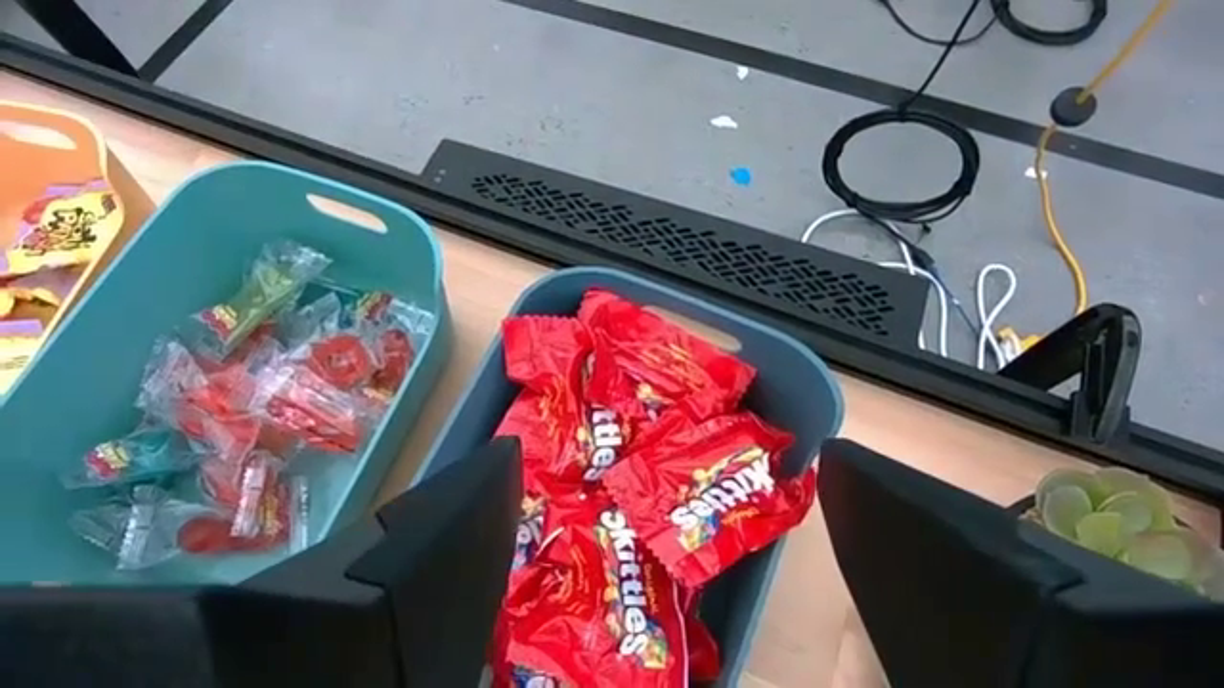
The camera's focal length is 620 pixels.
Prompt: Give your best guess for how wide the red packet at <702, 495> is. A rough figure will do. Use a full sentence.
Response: The red packet at <702, 495> measures 0.07 metres across.

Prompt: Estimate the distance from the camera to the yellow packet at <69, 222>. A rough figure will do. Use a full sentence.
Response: The distance from the camera to the yellow packet at <69, 222> is 0.35 metres.

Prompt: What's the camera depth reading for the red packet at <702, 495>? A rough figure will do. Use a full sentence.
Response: The red packet at <702, 495> has a depth from the camera of 0.24 metres.

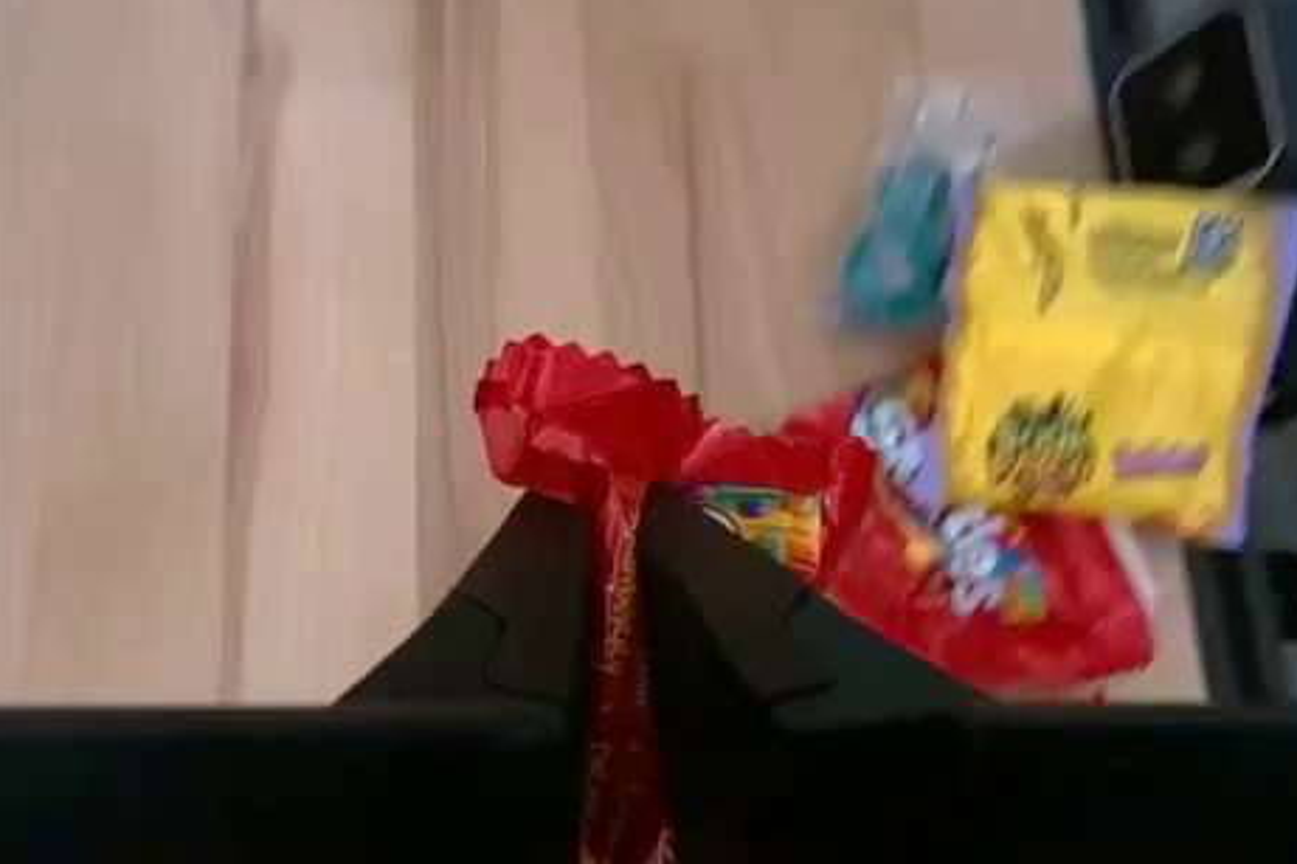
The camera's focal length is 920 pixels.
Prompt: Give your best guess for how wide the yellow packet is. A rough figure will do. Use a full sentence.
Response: The yellow packet measures 0.07 metres across.

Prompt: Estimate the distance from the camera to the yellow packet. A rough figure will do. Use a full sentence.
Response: The distance from the camera to the yellow packet is 0.21 metres.

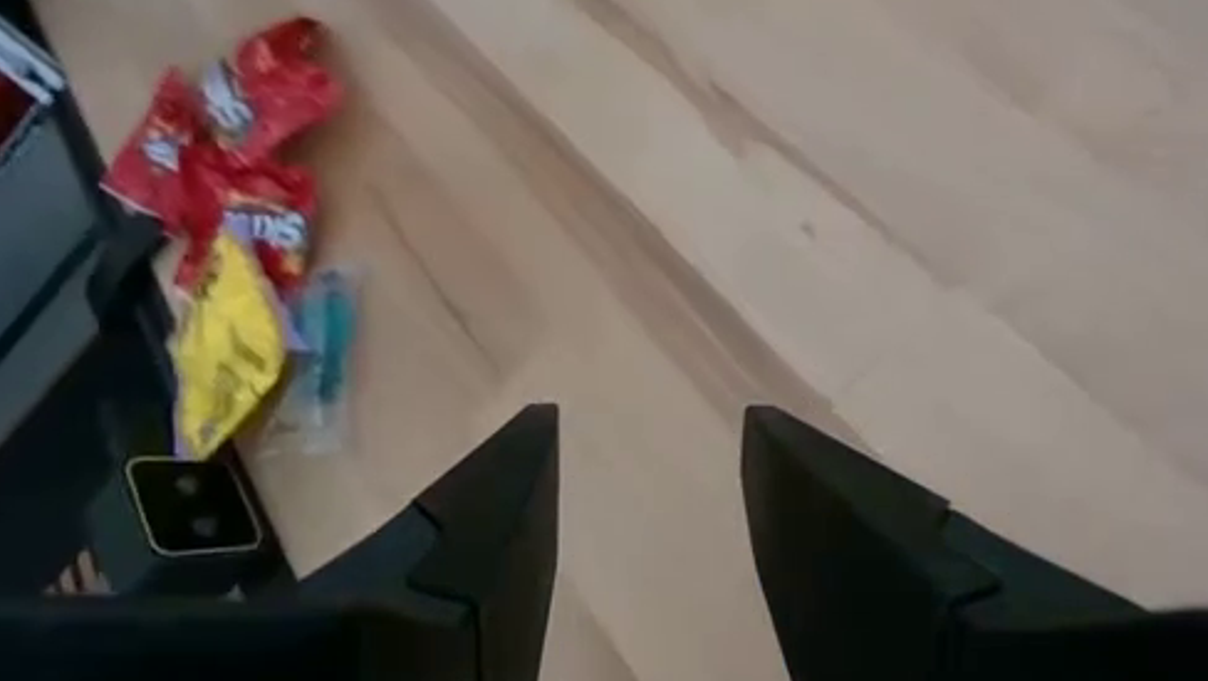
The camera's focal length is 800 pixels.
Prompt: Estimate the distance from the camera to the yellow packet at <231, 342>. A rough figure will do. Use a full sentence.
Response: The distance from the camera to the yellow packet at <231, 342> is 0.31 metres.

